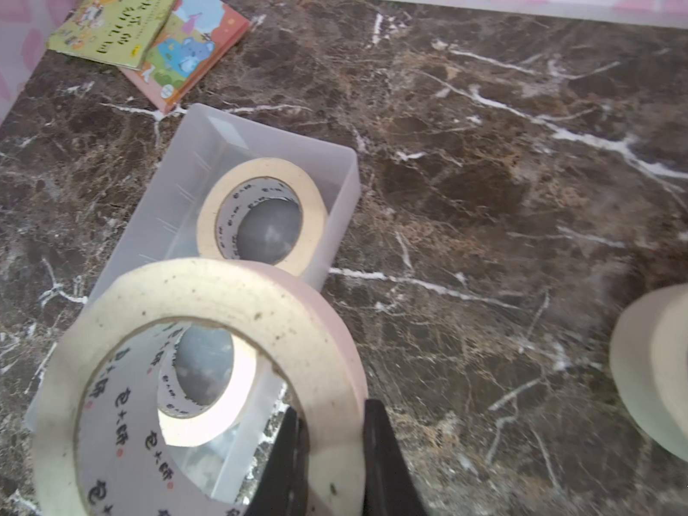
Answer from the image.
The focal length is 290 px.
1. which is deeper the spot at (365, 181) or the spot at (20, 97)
spot at (20, 97)
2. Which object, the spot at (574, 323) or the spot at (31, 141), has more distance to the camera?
spot at (31, 141)
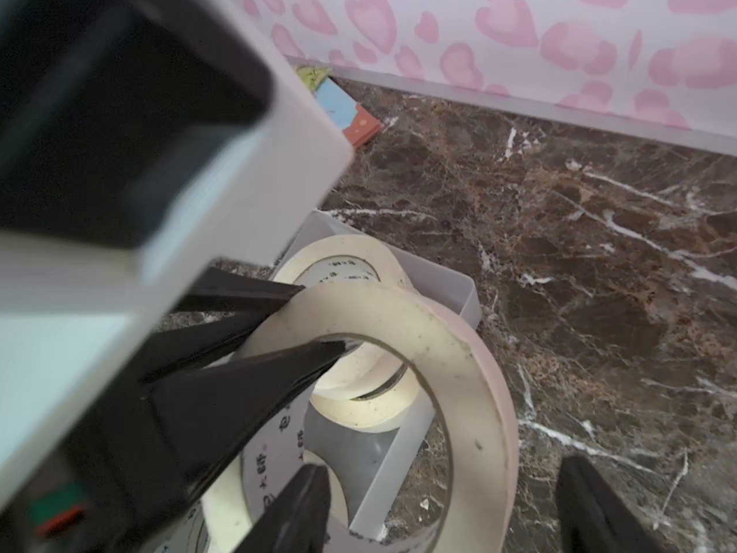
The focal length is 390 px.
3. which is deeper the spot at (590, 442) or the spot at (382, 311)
spot at (590, 442)
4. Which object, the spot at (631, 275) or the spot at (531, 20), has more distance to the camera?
spot at (531, 20)
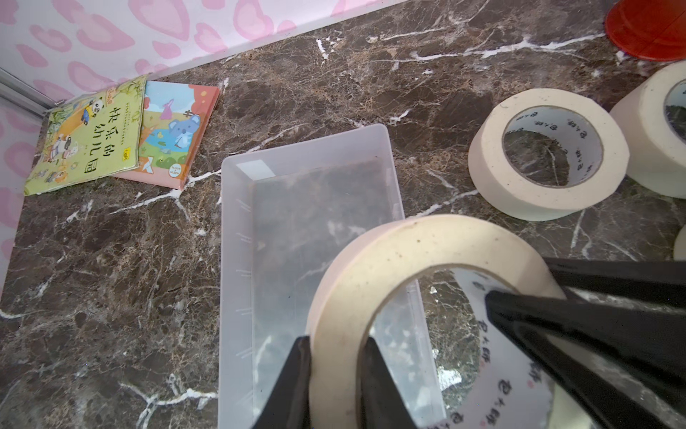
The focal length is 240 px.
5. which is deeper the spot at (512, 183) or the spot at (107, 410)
spot at (107, 410)
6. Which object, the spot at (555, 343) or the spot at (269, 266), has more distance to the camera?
spot at (269, 266)
